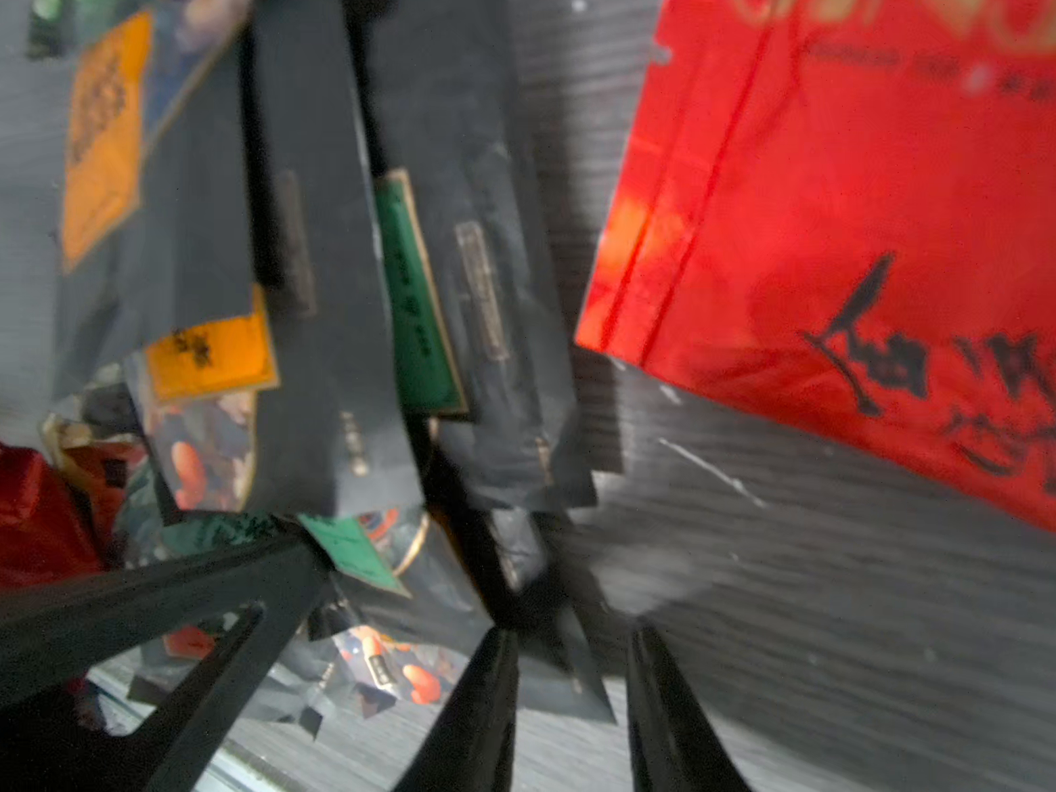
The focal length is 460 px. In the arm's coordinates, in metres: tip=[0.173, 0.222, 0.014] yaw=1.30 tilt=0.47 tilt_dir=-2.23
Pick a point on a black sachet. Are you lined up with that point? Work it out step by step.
Black sachet: at (573, 682)
Going straight down, the gripper lands at: (589, 647)
Gap right in the image ≈ -0.003 m
Gap up in the image ≈ -0.008 m
Image right, in the arm's axes = (cos(yaw), sin(yaw)) = (cos(1.30), sin(1.30)) = (0.267, 0.964)
Image up, in the arm's axes = (-sin(yaw), cos(yaw)) = (-0.964, 0.267)
Move = gap right × image right + gap up × image up = -0.003 × (0.267, 0.964) + (-0.008) × (-0.964, 0.267) = (0.007, -0.005) m
Goal = tip + move = (0.173, 0.222) + (0.007, -0.005) = (0.180, 0.217) m
Length of the move = √(0.007² + (-0.005)²) = 0.009 m
Lined up (within 0.02 m)? 0.009 < 0.02, so yes
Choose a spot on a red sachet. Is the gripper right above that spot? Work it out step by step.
Red sachet: at (938, 260)
Going straight down, the gripper lands at: (589, 647)
Gap right in the image ≈ 0.044 m
Gap up in the image ≈ 0.074 m
Image right, in the arm's axes = (cos(yaw), sin(yaw)) = (cos(1.30), sin(1.30)) = (0.267, 0.964)
Image up, in the arm's axes = (-sin(yaw), cos(yaw)) = (-0.964, 0.267)
Move = gap right × image right + gap up × image up = 0.044 × (0.267, 0.964) + 0.074 × (-0.964, 0.267) = (-0.060, 0.062) m
Goal = tip + move = (0.173, 0.222) + (-0.060, 0.062) = (0.113, 0.284) m
Length of the move = √((-0.060)² + 0.062²) = 0.086 m
Lined up (within 0.02 m)? 0.086 ≥ 0.02, so no
